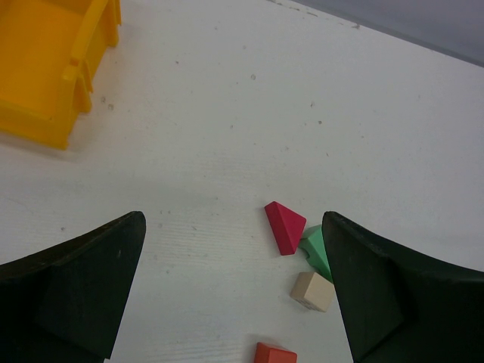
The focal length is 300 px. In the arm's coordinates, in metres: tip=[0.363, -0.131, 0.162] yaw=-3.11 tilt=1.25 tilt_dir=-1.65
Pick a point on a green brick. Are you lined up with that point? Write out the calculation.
Green brick: at (311, 243)
Spot straight below the gripper: (185, 268)
Gap right in the picture ≈ 0.129 m
Gap up in the picture ≈ 0.026 m
Picture right, in the arm's axes = (cos(yaw), sin(yaw)) = (cos(-3.11), sin(-3.11)) = (-1.000, -0.032)
Picture up, in the arm's axes = (-sin(yaw), cos(yaw)) = (0.032, -1.000)
Move = gap right × picture right + gap up × picture up = 0.129 × (-1.000, -0.032) + 0.026 × (0.032, -1.000) = (-0.128, -0.030) m
Target = tip + move = (0.363, -0.131) + (-0.128, -0.030) = (0.235, -0.161) m
Distance to move = √((-0.128)² + (-0.030)²) = 0.131 m
Lined up (within 0.02 m)? 0.131 ≥ 0.02, so no
